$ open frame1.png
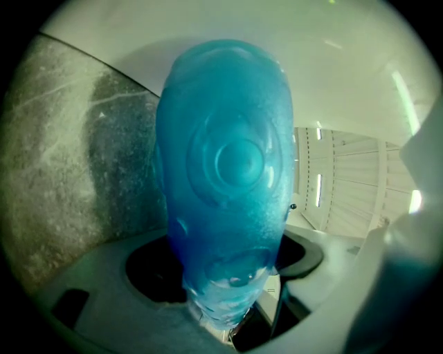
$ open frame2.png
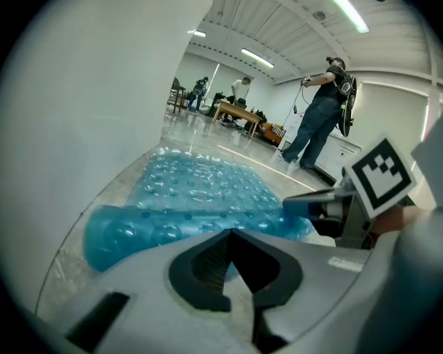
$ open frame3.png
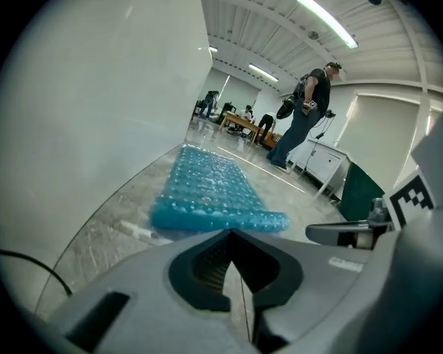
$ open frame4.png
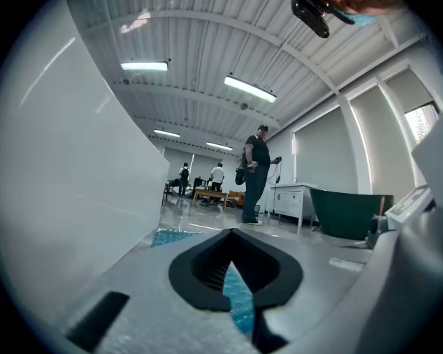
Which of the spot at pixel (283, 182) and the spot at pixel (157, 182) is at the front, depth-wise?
the spot at pixel (157, 182)
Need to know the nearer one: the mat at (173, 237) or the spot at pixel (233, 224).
the mat at (173, 237)
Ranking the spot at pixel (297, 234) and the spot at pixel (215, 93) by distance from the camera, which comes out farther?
the spot at pixel (215, 93)
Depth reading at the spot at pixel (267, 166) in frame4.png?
around 1.74 m
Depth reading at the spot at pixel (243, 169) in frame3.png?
around 0.77 m
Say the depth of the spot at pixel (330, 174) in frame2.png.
around 1.32 m
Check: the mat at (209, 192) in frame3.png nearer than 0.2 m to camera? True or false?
false
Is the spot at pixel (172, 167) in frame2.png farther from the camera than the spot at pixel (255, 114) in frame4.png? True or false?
false
